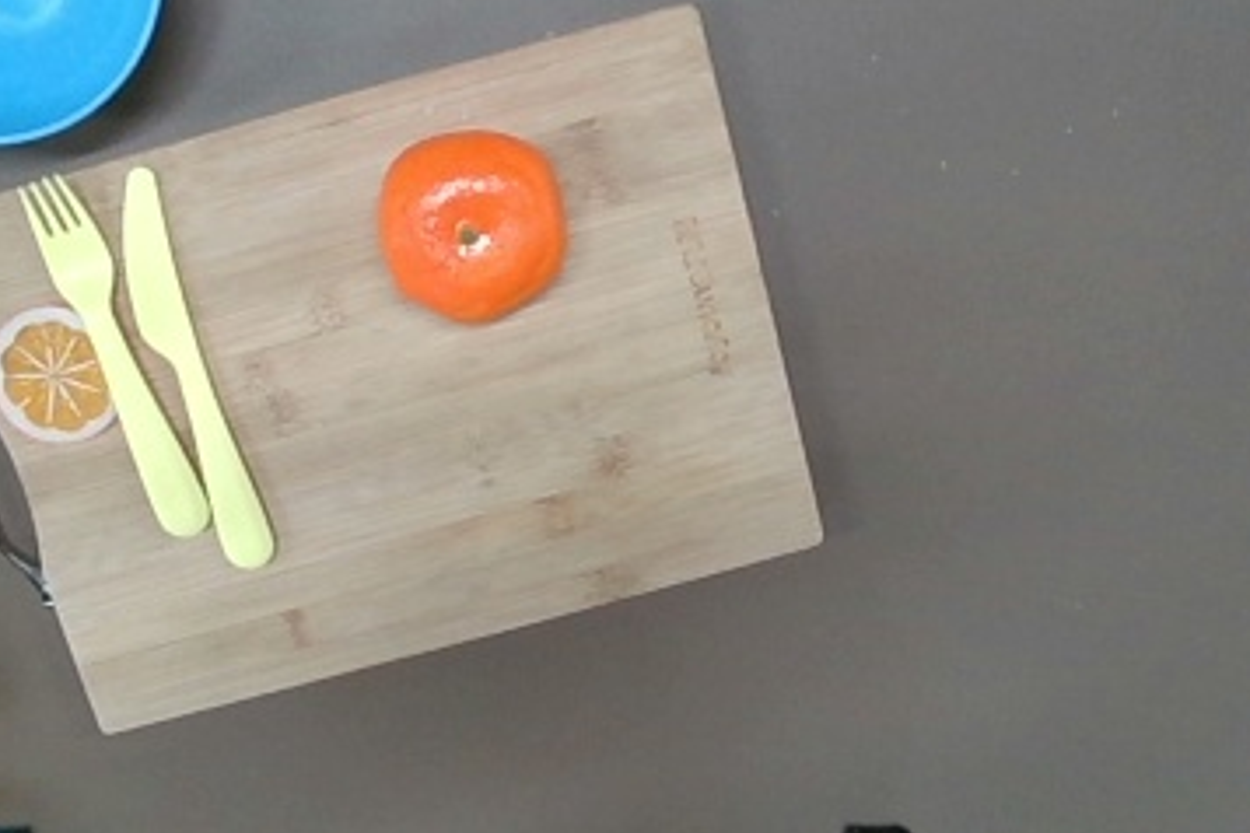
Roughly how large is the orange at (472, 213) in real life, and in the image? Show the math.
Physical size ≈ 7.1 cm
Opposite edges: (472, 131), (472, 320)
Apparent size = 320 - 131 = 189 px
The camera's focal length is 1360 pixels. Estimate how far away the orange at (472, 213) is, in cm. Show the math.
Distance = focal length × physical size / apparent size = 1360 × 7.1 / 189 = 51.1 cm
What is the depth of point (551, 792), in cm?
61.6
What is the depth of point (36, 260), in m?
0.548
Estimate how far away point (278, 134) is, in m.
0.544
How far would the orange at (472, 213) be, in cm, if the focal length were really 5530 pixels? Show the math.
Distance = focal length × physical size / apparent size = 5530 × 7.1 / 189 = 207.7 cm
